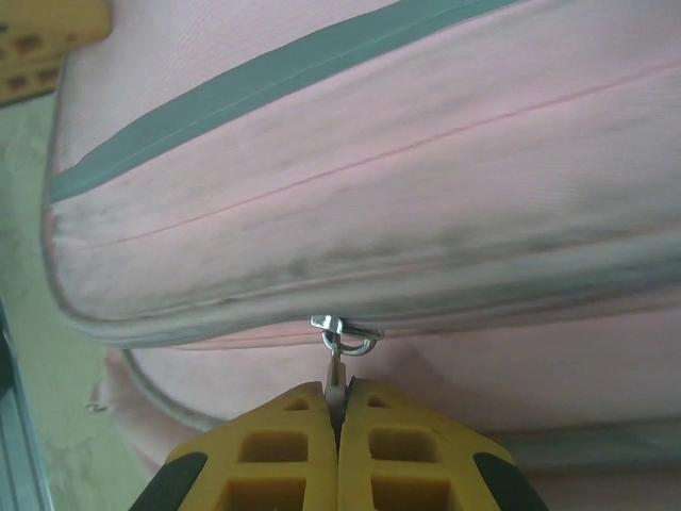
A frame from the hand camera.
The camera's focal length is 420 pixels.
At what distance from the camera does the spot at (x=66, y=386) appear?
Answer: 28.5 centimeters
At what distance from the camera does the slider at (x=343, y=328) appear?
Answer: 8.5 centimeters
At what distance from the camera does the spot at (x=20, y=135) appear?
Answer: 39.4 centimeters
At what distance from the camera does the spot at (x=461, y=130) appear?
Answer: 8.1 centimeters
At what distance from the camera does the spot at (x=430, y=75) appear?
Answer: 8.4 centimeters
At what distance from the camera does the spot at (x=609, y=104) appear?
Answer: 6.9 centimeters
